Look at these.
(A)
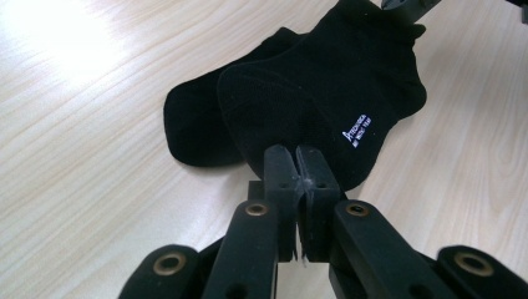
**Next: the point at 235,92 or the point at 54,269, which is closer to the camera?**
That would be the point at 235,92.

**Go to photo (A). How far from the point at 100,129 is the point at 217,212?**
~104 mm

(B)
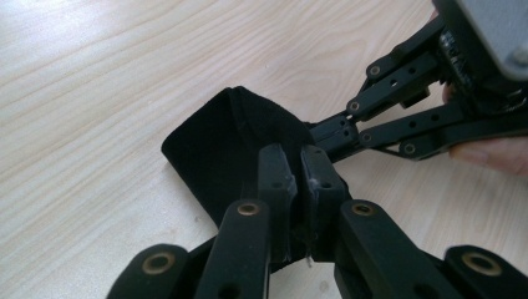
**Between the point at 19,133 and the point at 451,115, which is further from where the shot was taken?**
The farther one is the point at 19,133.

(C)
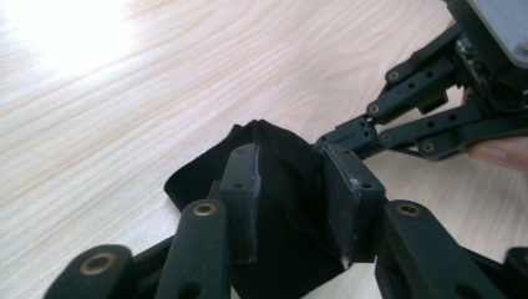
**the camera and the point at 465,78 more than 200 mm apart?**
nope

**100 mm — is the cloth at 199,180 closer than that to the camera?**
nope

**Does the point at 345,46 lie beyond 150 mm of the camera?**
yep

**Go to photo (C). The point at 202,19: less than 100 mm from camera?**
nope

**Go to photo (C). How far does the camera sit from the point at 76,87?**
It's 179 mm away.

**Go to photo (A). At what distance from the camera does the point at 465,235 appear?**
Roughly 189 mm from the viewpoint.

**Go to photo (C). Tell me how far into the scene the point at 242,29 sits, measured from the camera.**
241 mm.

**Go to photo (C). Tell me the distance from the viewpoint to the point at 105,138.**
Close to 169 mm.

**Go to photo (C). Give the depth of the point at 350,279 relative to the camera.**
The depth is 164 mm.

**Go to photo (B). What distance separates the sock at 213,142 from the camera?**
Roughly 147 mm.

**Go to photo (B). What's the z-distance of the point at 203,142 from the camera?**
That's 149 mm.

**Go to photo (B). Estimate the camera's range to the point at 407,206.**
Estimated at 199 mm.

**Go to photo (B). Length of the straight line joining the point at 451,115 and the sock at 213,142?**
I get 119 mm.

